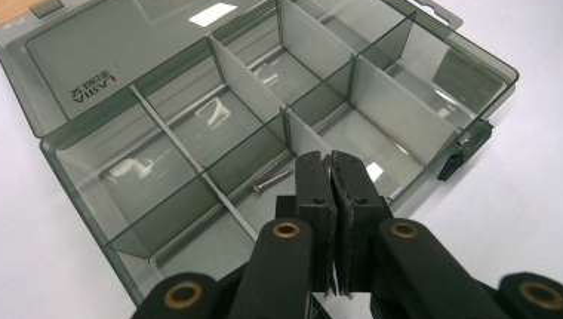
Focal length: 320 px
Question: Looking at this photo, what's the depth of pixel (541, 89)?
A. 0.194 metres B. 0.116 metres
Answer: A

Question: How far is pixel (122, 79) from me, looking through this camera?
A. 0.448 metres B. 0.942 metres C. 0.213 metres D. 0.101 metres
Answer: C

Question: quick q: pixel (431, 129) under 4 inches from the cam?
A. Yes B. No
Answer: B

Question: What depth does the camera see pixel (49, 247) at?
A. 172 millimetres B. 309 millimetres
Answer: A

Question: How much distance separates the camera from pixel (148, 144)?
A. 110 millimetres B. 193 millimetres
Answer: B

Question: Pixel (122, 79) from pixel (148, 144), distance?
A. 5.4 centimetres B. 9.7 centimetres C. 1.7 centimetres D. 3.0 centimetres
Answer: A

